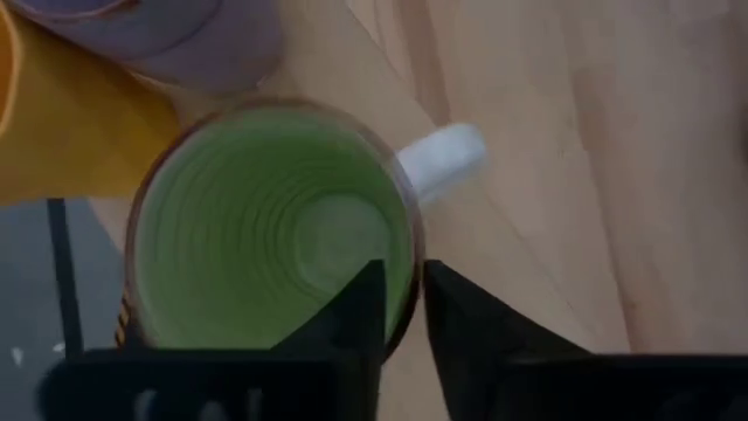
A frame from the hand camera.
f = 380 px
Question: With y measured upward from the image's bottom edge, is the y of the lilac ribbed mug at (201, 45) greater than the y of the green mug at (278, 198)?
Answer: yes

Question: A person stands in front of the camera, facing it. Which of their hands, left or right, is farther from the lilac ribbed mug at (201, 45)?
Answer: left

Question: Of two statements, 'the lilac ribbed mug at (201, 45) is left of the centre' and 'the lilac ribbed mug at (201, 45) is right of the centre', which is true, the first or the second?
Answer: the first

